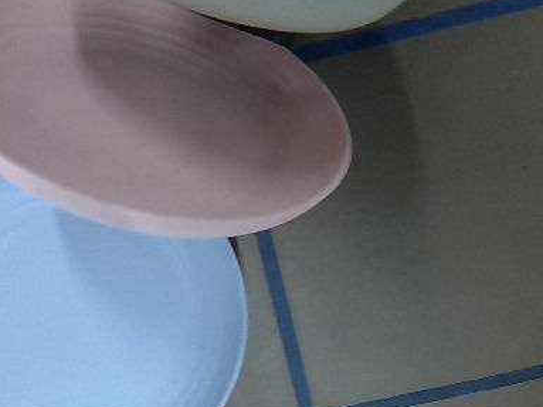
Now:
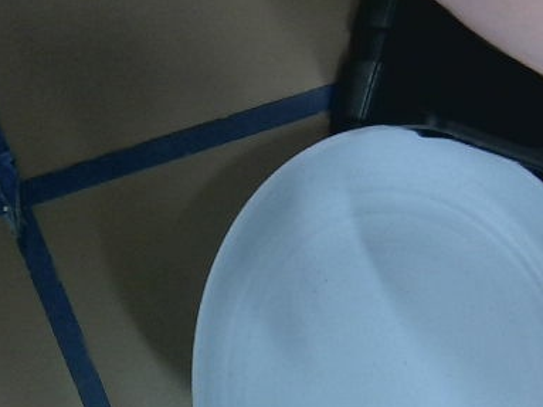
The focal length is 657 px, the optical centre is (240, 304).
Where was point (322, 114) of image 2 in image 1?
hidden
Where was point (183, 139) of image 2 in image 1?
out of view
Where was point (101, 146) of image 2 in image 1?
out of view
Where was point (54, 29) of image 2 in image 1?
out of view
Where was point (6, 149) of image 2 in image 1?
out of view
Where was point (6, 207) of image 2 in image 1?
out of view
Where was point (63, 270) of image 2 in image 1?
out of view
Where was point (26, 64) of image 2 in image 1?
out of view
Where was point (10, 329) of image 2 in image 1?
out of view
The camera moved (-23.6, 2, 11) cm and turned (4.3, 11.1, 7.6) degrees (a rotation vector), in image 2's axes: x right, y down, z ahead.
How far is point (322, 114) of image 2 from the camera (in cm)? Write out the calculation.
Match in image 1: hidden, so can't triangulate
Depth by eye: about 26.9 cm
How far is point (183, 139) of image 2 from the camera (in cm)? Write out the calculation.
Match in image 1: out of view, so can't triangulate
Depth by eye: about 25.8 cm
